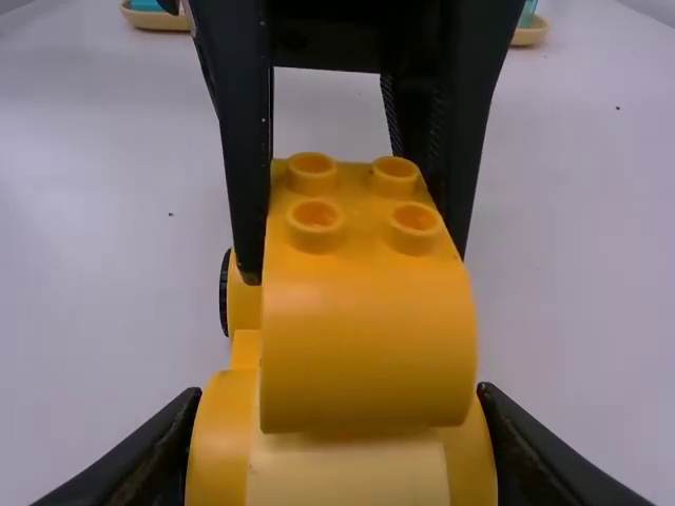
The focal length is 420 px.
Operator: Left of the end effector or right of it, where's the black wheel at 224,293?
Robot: left
